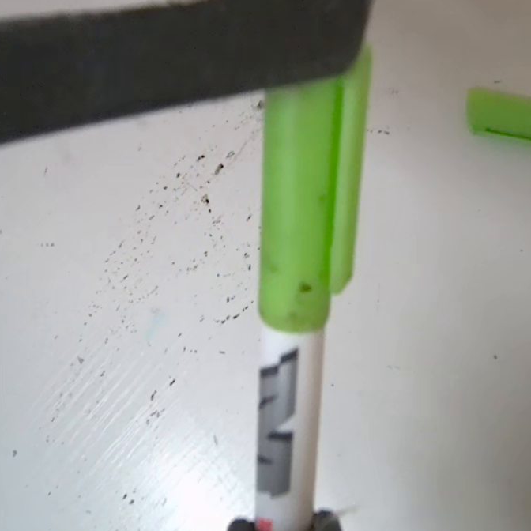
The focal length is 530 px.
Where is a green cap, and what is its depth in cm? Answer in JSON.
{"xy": [315, 114], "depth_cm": 6.8}
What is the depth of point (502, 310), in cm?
17.7
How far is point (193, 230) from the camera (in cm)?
22.2
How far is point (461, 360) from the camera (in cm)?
17.7
